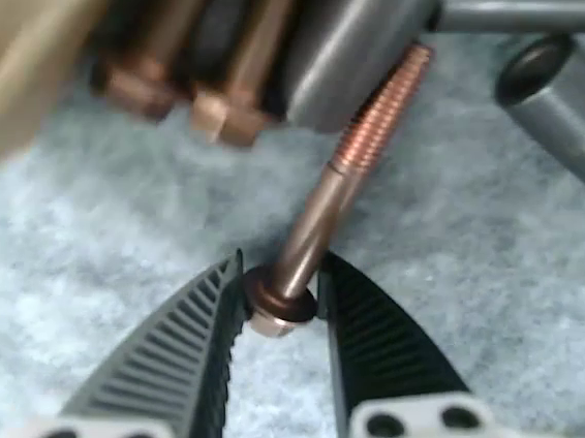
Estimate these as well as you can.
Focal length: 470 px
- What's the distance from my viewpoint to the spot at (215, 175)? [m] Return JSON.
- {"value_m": 0.111}
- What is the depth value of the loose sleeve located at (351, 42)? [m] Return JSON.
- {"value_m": 0.077}
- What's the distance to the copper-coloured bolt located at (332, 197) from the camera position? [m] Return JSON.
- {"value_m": 0.103}
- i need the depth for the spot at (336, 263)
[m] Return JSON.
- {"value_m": 0.119}
